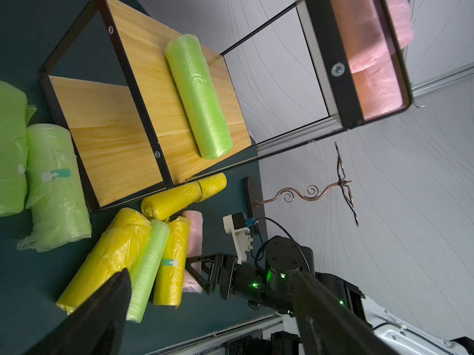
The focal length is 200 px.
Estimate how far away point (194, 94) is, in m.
0.244
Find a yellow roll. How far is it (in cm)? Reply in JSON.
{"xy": [169, 279], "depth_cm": 34.0}
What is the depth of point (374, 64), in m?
0.121
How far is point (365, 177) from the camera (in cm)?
77.3
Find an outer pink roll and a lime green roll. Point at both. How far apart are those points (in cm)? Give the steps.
Outer pink roll: at (191, 286), depth ≈ 37.3 cm
Lime green roll: at (183, 52), depth ≈ 23.8 cm
Difference in the image plane ≈ 33.5 cm
Depth difference = 37.3 − 23.8 = 13.5 cm
Distance = √(difference in the image plane² + depth difference²) = √(33.5² + 13.5²) = 36.1 cm
